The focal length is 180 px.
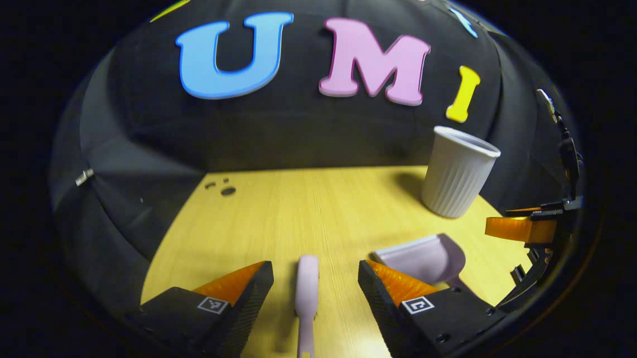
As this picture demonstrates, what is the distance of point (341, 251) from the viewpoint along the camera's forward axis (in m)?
0.359

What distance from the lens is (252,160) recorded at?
1.951 feet

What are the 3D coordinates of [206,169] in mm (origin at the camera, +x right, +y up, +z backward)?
(-432, 44, -594)

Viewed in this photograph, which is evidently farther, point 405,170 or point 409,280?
point 405,170

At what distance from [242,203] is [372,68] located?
575mm

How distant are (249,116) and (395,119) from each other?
17.75 inches

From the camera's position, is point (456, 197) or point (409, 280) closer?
point (409, 280)

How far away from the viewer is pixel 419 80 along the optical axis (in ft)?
1.257

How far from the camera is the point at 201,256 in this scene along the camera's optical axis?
1.020 feet

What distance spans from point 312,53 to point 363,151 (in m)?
0.405

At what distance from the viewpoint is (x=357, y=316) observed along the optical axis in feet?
0.711

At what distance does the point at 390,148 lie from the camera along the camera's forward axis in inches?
23.74

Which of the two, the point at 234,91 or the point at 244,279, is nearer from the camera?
the point at 244,279

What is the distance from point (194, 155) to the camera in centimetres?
52.8

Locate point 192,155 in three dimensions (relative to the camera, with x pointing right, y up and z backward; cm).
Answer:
(-45.7, 10.0, -52.6)

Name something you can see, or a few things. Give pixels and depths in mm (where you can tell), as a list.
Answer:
- yellow wooden table (289, 214): 462 mm
- dustpan (421, 259)
- bin (458, 173): 334 mm
- pale purple small broom (307, 293): 220 mm

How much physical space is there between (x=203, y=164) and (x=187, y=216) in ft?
0.790

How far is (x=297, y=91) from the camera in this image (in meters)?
0.422
